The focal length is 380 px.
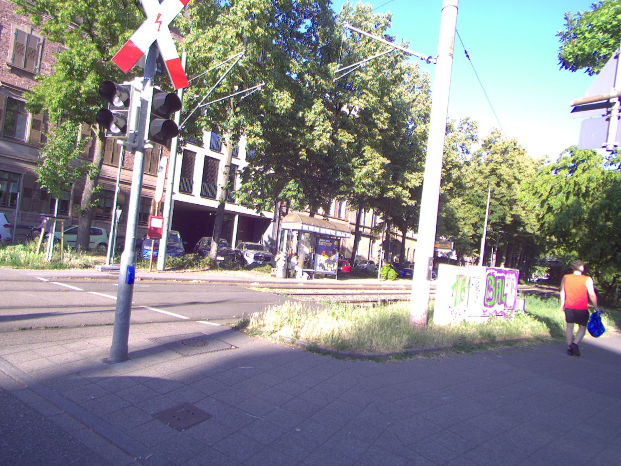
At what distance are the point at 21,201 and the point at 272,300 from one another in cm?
1965

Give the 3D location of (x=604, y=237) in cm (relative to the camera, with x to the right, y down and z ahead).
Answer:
(1575, 25, 2138)

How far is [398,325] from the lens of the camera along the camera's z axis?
7.24 metres

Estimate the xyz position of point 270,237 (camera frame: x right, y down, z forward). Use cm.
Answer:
(-393, 42, 3699)

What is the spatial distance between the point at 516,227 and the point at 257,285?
44.0 m

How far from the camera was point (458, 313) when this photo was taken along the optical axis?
805cm

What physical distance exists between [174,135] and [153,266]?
37.6ft

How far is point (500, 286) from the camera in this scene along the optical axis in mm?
9299

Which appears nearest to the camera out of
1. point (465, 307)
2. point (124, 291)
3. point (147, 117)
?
point (147, 117)

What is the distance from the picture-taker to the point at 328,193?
68.2 feet

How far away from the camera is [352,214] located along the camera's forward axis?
47.3m

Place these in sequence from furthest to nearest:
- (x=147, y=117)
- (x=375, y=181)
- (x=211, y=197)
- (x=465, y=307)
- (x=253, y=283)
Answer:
(x=211, y=197) → (x=375, y=181) → (x=253, y=283) → (x=465, y=307) → (x=147, y=117)

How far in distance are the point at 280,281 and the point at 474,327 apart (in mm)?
9097

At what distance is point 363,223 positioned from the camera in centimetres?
5011

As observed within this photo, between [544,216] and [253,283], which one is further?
[544,216]

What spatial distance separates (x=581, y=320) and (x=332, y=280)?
44.0 feet

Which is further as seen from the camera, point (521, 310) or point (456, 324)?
point (521, 310)

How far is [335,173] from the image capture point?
19.6 metres

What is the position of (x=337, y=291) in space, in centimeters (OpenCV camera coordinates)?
(116, 250, 1700)

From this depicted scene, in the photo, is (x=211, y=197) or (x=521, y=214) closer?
(x=211, y=197)

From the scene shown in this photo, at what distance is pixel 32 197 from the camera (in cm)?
2191

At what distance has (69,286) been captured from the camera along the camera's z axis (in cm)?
854

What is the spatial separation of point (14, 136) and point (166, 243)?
14.9 meters
